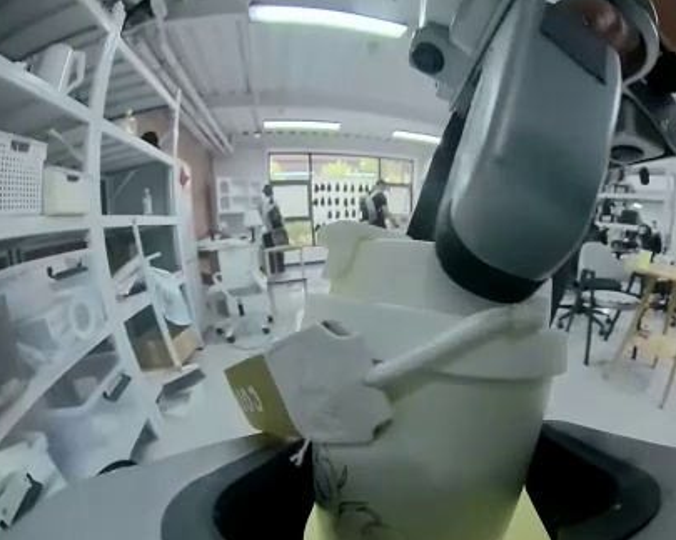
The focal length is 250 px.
Input: Please determine how far apart the spot at pixel (206, 347) and the spot at pixel (596, 259) are.
[A] 3.3m [B] 5.5m [C] 9.3m
Output: [A] 3.3m
Input: So how far is the spot at pixel (434, 110) from the spot at pixel (312, 90)?
[A] 2.0m [B] 1.4m [C] 2.9m [D] 4.1m
Output: [A] 2.0m
Input: Report the depth value at the spot at pixel (434, 110).
[A] 3.8m [B] 1.8m [C] 0.9m [D] 0.4m
Output: [A] 3.8m
Input: Does the spot at pixel (206, 347) or the spot at pixel (312, 90) sit farther from the camera?
[A] the spot at pixel (312, 90) [B] the spot at pixel (206, 347)
Output: [A] the spot at pixel (312, 90)
Input: the spot at pixel (229, 267) or the spot at pixel (621, 372) nearer to camera
[A] the spot at pixel (621, 372) [B] the spot at pixel (229, 267)
Output: [A] the spot at pixel (621, 372)
